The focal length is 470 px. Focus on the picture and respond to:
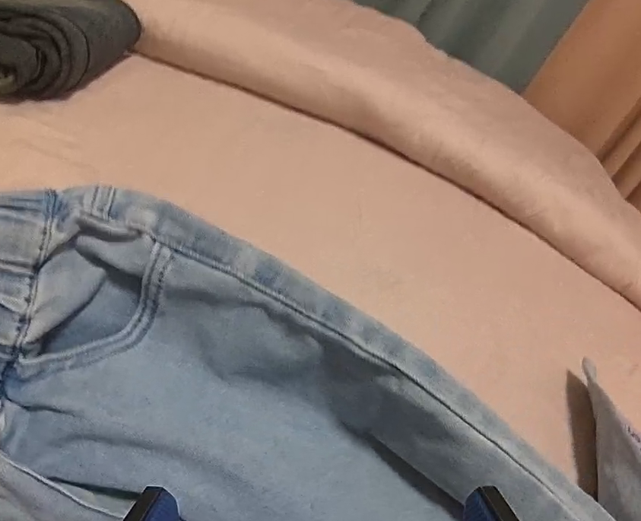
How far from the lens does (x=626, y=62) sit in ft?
3.945

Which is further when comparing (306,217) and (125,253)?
(306,217)

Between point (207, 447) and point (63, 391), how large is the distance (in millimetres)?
63

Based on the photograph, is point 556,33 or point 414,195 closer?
point 414,195

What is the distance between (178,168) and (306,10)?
73.1 cm

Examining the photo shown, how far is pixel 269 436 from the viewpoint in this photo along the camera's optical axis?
7.16 inches

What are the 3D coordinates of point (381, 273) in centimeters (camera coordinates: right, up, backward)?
(5.0, -1.0, -38.8)

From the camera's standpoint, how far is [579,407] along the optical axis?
37.3 centimetres

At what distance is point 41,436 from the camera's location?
149 mm

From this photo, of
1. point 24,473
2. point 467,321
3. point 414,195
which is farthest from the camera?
point 414,195

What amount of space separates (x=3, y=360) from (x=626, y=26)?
5.531 ft

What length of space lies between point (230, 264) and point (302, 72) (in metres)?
0.473

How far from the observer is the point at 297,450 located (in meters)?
0.183

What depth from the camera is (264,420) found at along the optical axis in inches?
7.28

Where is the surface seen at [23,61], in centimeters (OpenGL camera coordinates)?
(-27.1, 20.4, -35.2)

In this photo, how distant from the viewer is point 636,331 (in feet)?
1.993

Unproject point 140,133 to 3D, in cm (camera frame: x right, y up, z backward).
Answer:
(-16.6, 12.6, -41.0)

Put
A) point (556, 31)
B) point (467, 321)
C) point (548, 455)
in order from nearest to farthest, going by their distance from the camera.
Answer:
point (548, 455) → point (467, 321) → point (556, 31)

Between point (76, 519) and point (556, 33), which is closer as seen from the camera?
point (76, 519)

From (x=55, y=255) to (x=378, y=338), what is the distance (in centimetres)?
13.6

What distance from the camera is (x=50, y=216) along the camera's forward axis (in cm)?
17.4

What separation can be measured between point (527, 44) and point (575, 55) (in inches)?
6.74

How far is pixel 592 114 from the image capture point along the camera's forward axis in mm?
1326
